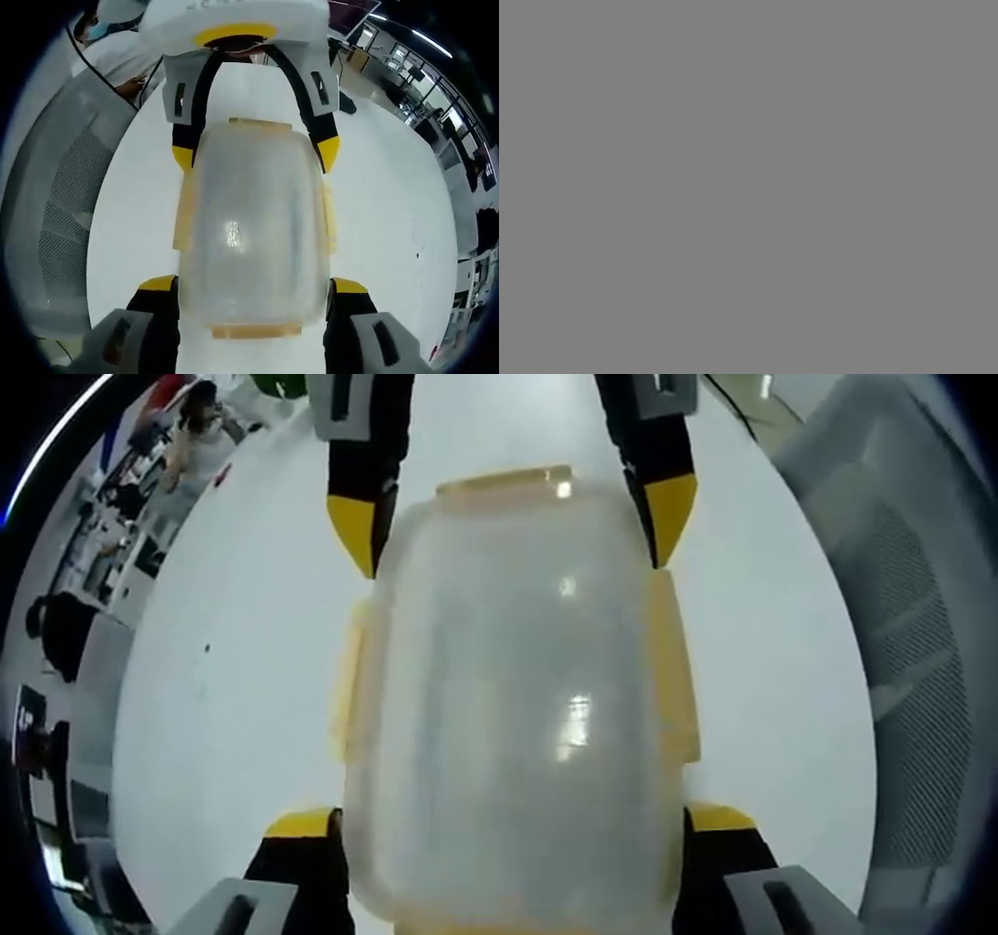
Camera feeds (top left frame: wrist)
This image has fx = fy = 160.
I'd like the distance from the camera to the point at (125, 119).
219 millimeters
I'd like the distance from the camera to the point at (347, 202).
209 millimeters
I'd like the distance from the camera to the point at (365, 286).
166 millimeters
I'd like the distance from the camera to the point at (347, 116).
296 millimeters
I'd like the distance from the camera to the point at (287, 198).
168 millimeters
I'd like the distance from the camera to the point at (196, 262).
148 millimeters
